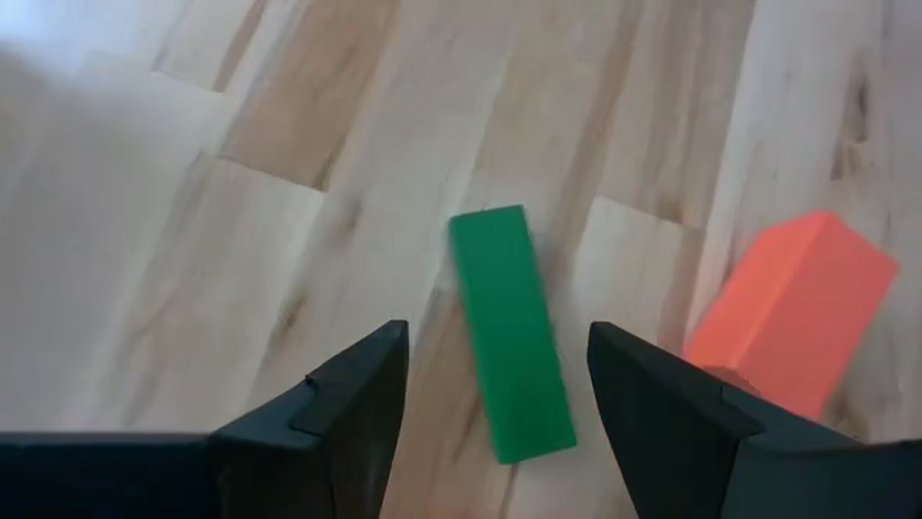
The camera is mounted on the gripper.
**Question:** To drag a cursor across this photo from the coral block at (785, 312) to the green block at (513, 335), which way would you move the mouse, right or left?
**Answer:** Left

**Question:** To close the sideways distance to the coral block at (785, 312), should the arm shift right or left as seen by the wrist camera?
**Answer:** Right

